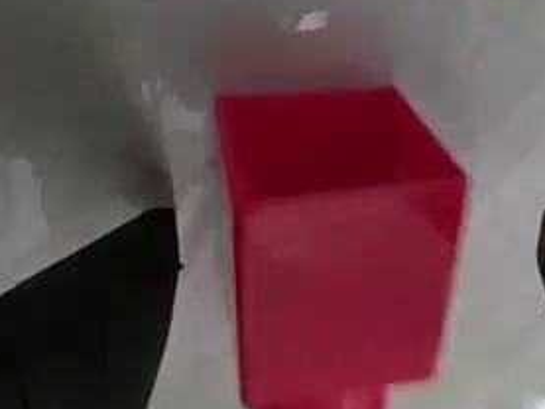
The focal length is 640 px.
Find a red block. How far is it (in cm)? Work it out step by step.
Position in the image: (329, 248)
Edge pixels: (235, 275), (456, 253)
Size in pixels = √((456 - 235)² + (275 - 253)²) = 222 px
Real size ≈ 3.2 cm
Distance from the camera = focal length × real size / size in pixels = 640 × 3.2 / 222 = 9.2 cm
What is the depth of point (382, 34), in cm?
10.6
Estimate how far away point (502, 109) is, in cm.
11.8
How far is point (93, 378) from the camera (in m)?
0.073
